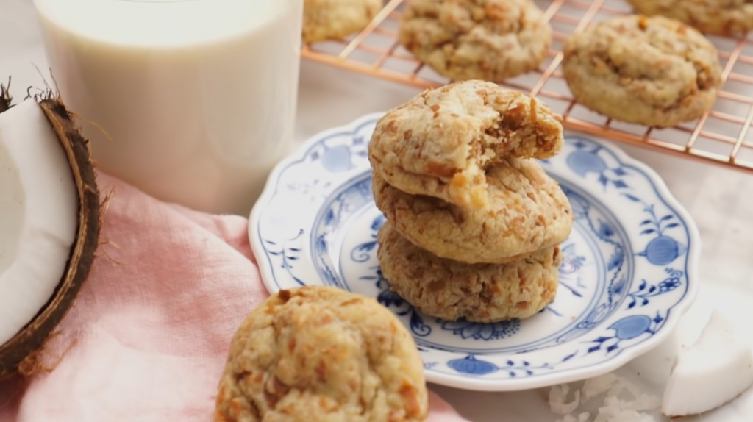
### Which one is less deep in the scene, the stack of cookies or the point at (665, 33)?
The stack of cookies.

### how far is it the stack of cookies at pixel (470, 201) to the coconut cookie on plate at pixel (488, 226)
2.0 cm.

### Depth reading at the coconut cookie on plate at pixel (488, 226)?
42.9 cm.

